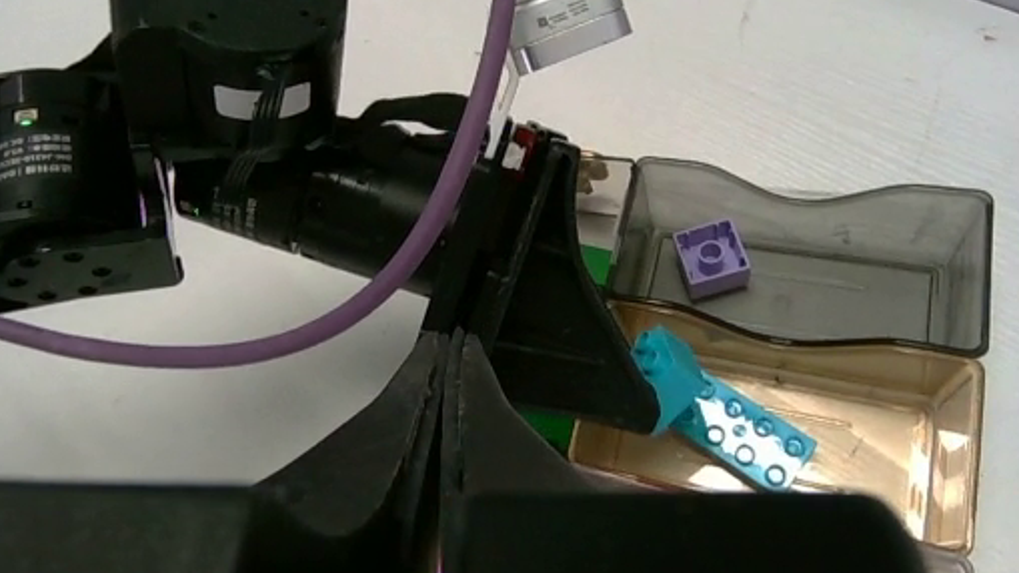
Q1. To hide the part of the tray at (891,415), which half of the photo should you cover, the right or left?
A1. right

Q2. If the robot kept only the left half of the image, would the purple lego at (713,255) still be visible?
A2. no

